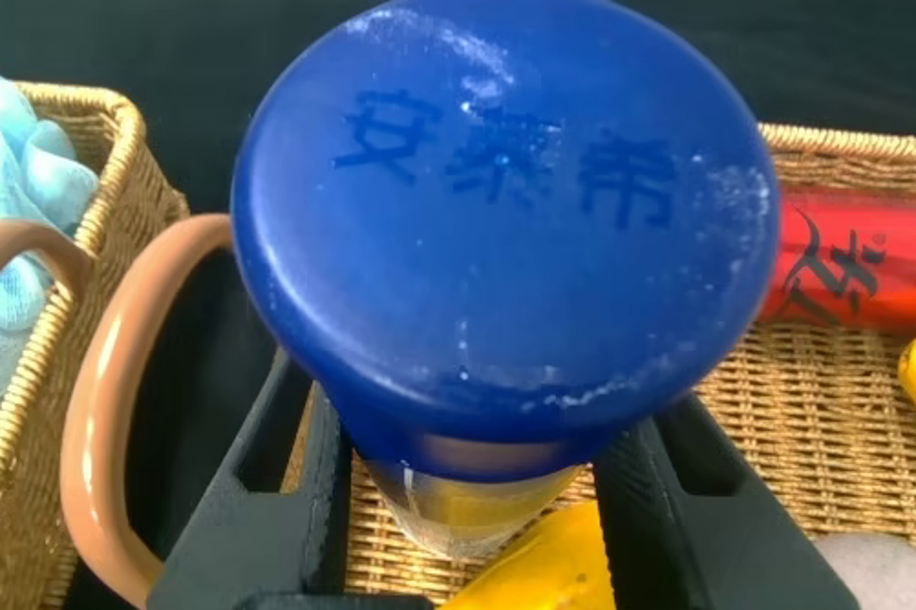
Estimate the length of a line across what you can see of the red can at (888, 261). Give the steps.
Real span: about 5.3 cm
Opposite edges: (883, 328), (894, 198)
Apparent span = sqrt((894 - 883)^2 + (328 - 198)^2) = 130 px
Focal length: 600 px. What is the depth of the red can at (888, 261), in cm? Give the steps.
Distance = focal length * real span / apparent span = 600 * 5.3 / 130 = 24.5 cm
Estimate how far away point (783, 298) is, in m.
0.236
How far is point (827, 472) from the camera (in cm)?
23.8
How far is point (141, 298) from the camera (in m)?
0.141
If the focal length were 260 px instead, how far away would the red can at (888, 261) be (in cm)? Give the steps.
Distance = focal length * real span / apparent span = 260 * 5.3 / 130 = 10.6 cm
